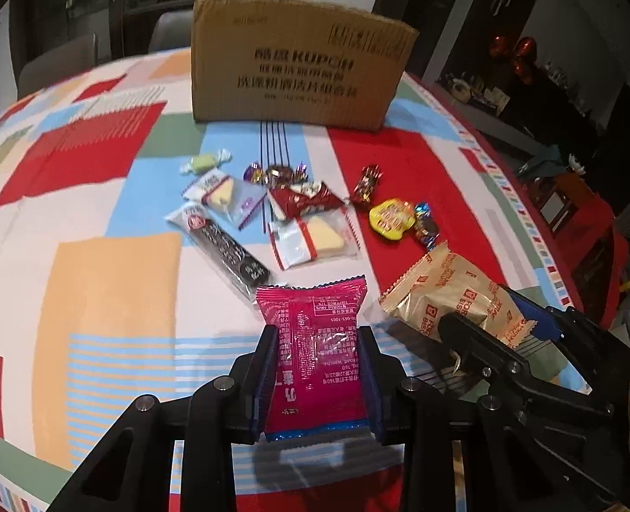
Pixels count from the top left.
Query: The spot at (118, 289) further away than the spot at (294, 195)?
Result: No.
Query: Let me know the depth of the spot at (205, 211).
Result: Around 19.5 cm.
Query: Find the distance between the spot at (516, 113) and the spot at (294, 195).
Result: Around 322.4 cm.
